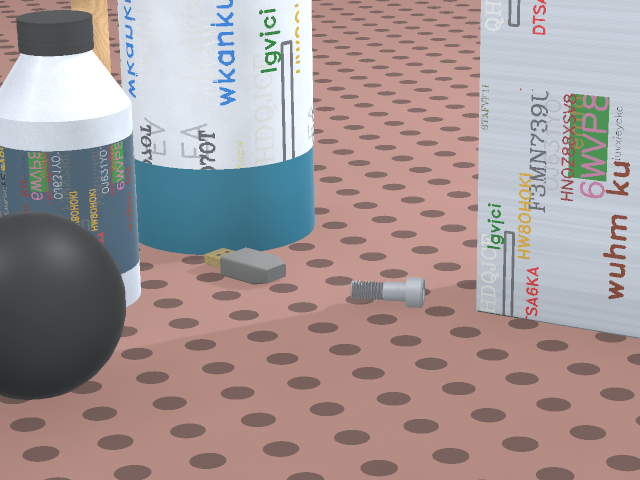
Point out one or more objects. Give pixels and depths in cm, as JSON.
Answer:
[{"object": "ball", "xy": [55, 305], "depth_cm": 55.2}, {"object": "bolt", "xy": [392, 291], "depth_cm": 66.8}]

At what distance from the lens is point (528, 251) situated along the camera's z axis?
2.120ft

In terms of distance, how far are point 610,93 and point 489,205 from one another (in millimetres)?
69

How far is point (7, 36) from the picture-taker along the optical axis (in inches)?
49.14

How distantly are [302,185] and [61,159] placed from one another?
0.474 ft

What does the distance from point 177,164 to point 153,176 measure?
1.5 cm

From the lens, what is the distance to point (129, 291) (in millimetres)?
677

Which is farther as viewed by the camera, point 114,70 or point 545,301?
point 114,70

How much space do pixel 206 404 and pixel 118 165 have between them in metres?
0.124

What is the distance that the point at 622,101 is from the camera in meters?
0.610

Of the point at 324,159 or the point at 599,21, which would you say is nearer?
the point at 599,21

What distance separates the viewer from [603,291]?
63.5cm

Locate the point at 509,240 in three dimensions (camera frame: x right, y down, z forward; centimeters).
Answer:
(7.5, 0.0, 64.9)

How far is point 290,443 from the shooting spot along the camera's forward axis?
1.801ft

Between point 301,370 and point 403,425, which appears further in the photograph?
point 301,370

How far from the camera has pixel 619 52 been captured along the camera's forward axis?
1.986 feet

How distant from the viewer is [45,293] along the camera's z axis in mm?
552

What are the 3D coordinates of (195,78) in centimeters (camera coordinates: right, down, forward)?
(-5.4, -7.0, 71.5)
